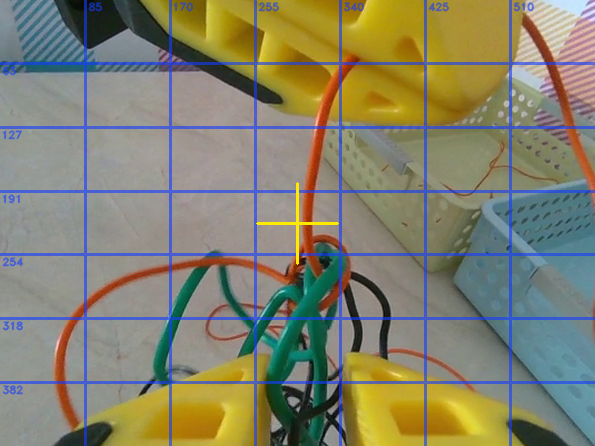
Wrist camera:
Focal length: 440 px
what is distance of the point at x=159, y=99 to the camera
53.3 cm.
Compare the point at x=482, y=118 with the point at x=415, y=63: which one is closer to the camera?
The point at x=415, y=63.
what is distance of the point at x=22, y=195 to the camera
36.9 cm.
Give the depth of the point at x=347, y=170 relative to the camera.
45.1 cm.
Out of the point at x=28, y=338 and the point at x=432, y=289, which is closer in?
The point at x=28, y=338.
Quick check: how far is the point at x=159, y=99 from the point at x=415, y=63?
52.3 cm.
